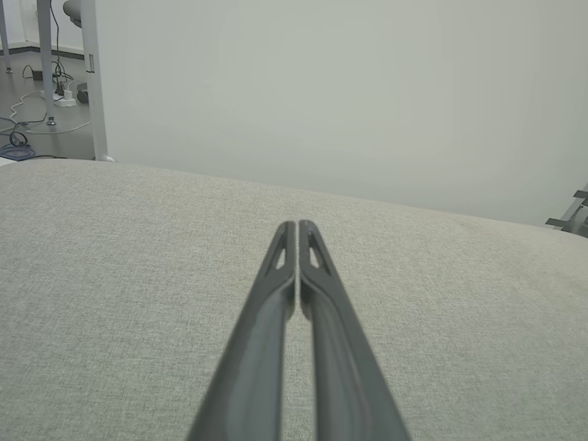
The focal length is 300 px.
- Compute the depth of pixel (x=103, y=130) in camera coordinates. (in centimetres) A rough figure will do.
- I'd say 63 cm.
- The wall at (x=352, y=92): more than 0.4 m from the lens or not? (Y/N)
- Y
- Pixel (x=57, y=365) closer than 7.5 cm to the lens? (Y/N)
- N
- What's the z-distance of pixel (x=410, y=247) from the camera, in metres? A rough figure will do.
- 0.37 m, roughly.
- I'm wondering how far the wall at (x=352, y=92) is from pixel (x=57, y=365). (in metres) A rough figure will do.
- Close to 0.61 m.
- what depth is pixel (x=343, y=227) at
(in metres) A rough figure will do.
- Looks like 0.38 m.
